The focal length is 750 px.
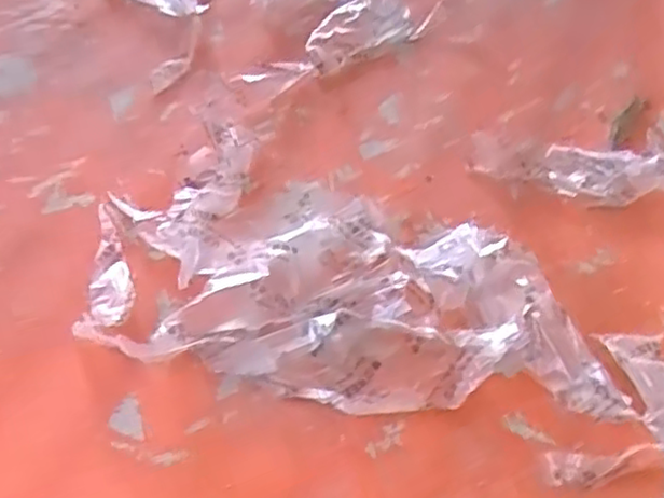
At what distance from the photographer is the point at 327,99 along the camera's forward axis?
94.9 centimetres

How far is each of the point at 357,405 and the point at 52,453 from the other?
0.784 ft

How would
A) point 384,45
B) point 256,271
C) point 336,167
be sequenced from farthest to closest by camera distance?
point 384,45 → point 336,167 → point 256,271

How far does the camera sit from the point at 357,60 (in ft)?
3.316

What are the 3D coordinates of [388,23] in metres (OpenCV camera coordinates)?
(0.079, -0.317, 1.055)

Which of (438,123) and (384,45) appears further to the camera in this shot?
(384,45)

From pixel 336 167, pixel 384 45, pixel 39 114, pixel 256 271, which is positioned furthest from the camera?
pixel 384 45

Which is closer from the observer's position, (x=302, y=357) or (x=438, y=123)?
(x=302, y=357)

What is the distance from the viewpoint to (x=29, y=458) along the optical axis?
57.0cm

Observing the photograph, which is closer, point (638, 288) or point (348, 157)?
point (638, 288)

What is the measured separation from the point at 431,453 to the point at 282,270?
201 mm

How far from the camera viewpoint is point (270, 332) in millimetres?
649

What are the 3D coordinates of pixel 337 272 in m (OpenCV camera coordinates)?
(0.005, 0.021, 0.695)

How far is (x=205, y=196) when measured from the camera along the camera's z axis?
2.426 ft

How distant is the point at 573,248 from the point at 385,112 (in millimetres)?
296

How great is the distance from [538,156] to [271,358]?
15.97 inches

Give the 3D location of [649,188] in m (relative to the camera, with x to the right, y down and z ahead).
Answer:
(0.329, -0.063, 0.789)

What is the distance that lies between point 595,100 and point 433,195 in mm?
283

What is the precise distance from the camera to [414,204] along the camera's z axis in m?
0.807

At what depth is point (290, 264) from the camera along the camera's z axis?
2.186 ft

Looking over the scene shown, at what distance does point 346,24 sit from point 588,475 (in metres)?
0.688

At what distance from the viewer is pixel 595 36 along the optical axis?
104.0 cm

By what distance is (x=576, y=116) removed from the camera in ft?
3.045
